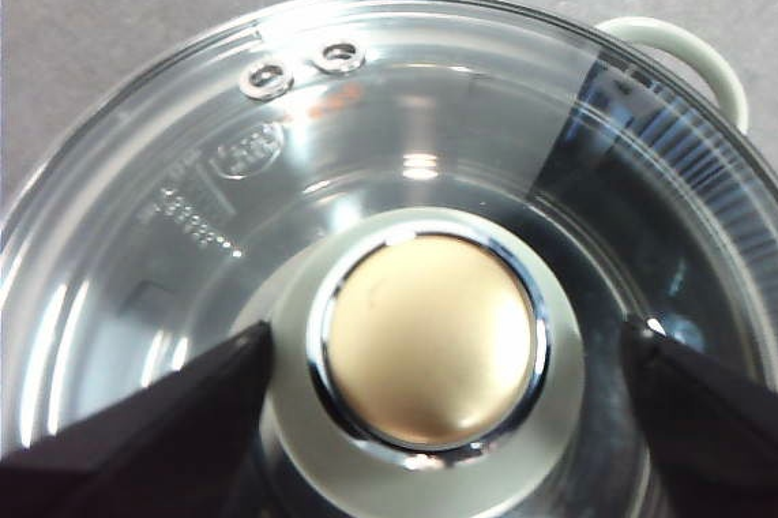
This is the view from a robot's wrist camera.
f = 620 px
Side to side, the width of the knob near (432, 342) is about thirty-nine millimetres.
